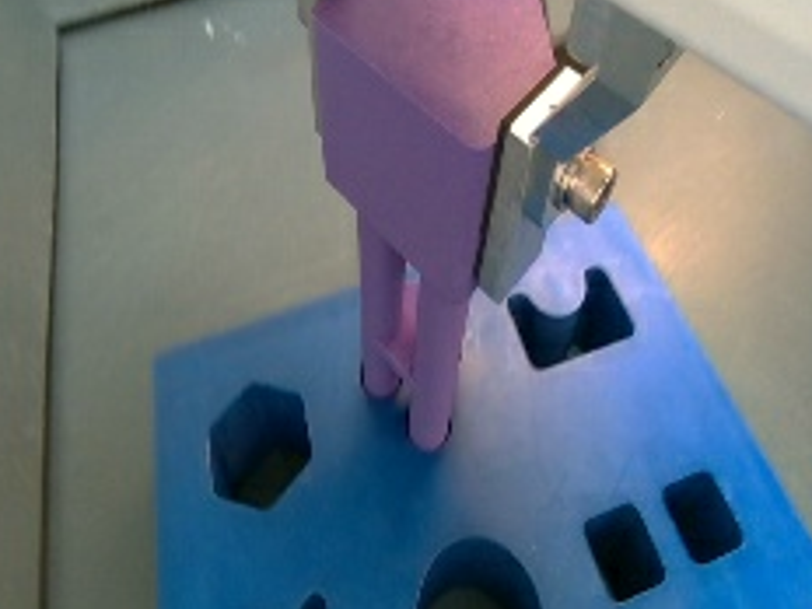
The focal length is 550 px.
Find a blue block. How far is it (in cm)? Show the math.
Pixel: (607, 491)
Opposite edges: (159, 472), (768, 472)
Size in the image = 768 - 159 = 609 px
Physical size ≈ 23.5 cm
Distance from the camera = focal length * physical size / size in the image = 550 * 23.5 / 609 = 21.2 cm
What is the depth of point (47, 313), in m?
0.312
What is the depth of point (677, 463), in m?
0.209
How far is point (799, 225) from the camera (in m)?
0.326
